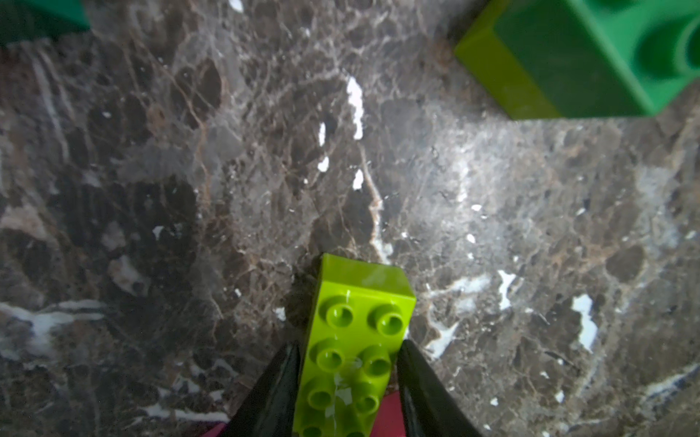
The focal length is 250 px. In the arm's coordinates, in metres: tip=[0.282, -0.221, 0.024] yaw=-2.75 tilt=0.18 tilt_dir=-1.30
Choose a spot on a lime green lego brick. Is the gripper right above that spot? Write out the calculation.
Lime green lego brick: at (356, 341)
Where the gripper would land: (344, 351)
Offset right in the picture ≈ 0.004 m
Offset up in the picture ≈ 0.012 m
Picture right, in the arm's axes = (cos(yaw), sin(yaw)) = (cos(-2.75), sin(-2.75)) = (-0.924, -0.382)
Picture up, in the arm's axes = (-sin(yaw), cos(yaw)) = (0.382, -0.924)
Move = offset right × picture right + offset up × picture up = 0.004 × (-0.924, -0.382) + 0.012 × (0.382, -0.924) = (0.001, -0.013) m
New position = tip + move = (0.282, -0.221) + (0.001, -0.013) = (0.283, -0.234) m
Length of the move = √(0.001² + (-0.013)²) = 0.013 m
Lined up (within 0.02 m)? 0.013 < 0.02, so yes
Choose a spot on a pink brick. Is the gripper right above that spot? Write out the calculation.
Pink brick: at (387, 412)
Where the gripper would land: (344, 351)
Offset right in the picture ≈ 0.019 m
Offset up in the picture ≈ -0.037 m
Picture right, in the arm's axes = (cos(yaw), sin(yaw)) = (cos(-2.75), sin(-2.75)) = (-0.924, -0.382)
Picture up, in the arm's axes = (-sin(yaw), cos(yaw)) = (0.382, -0.924)
Move = offset right × picture right + offset up × picture up = 0.019 × (-0.924, -0.382) + (-0.037) × (0.382, -0.924) = (-0.032, 0.027) m
New position = tip + move = (0.282, -0.221) + (-0.032, 0.027) = (0.250, -0.194) m
Length of the move = √((-0.032)² + 0.027²) = 0.042 m
Lined up (within 0.02 m)? 0.042 ≥ 0.02, so no
